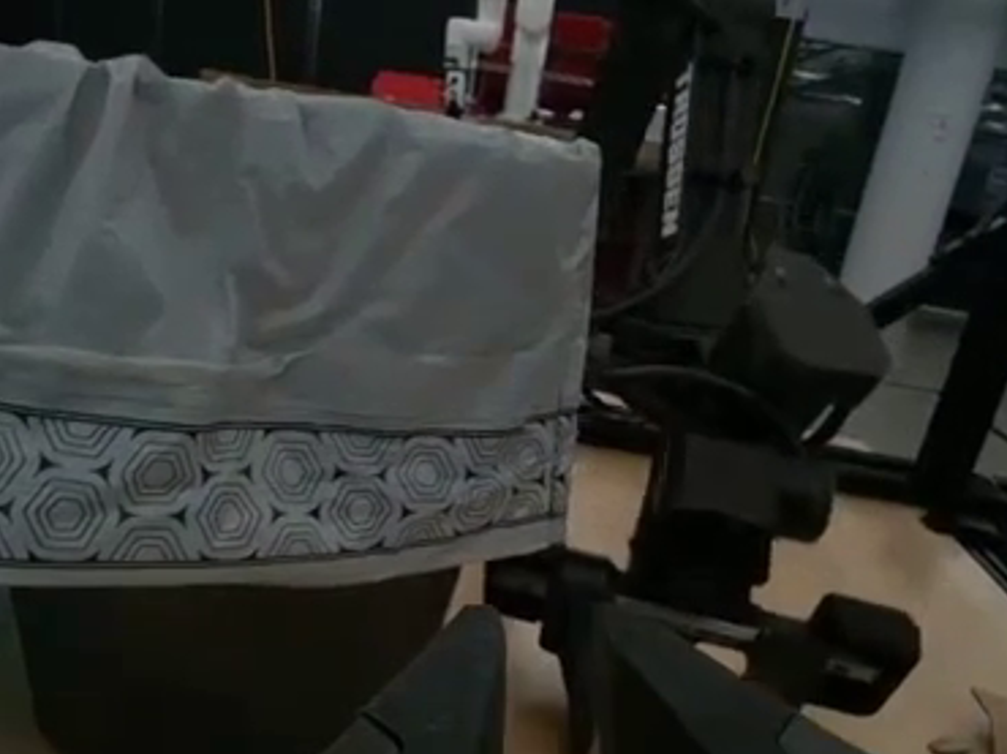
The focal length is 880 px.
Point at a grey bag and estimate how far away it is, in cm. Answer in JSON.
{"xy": [200, 295], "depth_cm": 22.2}
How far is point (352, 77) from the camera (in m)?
3.50
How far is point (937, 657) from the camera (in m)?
0.51
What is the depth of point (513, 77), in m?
2.73
